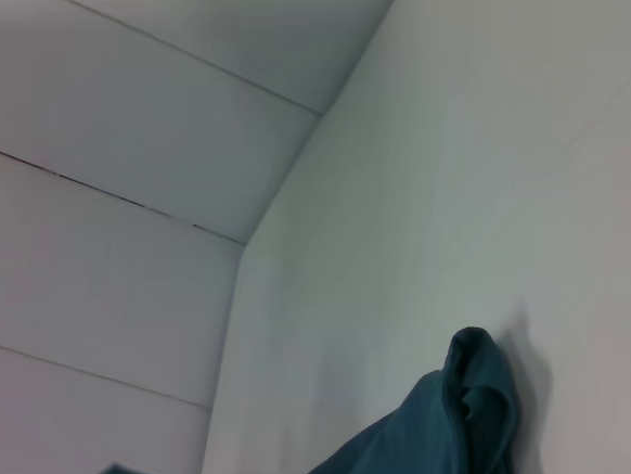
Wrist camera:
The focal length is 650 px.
Going by depth from the camera, is the surface at (514, 228) the nearer one relative to the surface at (89, 183)?

Yes

The surface at (137, 290) vs the surface at (299, 251): is the first one nearer the camera?

No

In the actual world, the surface at (514, 228) is how far from the surface at (55, 215) (m)?

0.985 metres

What's the length of the vector from the surface at (497, 74) to the surface at (137, 290) (m)?

0.832 metres

Along the viewing direction, how far away is the surface at (497, 74) (m)?

0.563 metres

Which object lies further away from the lens, the surface at (55, 215) or the surface at (621, 221)?

The surface at (55, 215)

how far is it the surface at (621, 221) to the surface at (299, 251)
(in m)

0.629 metres

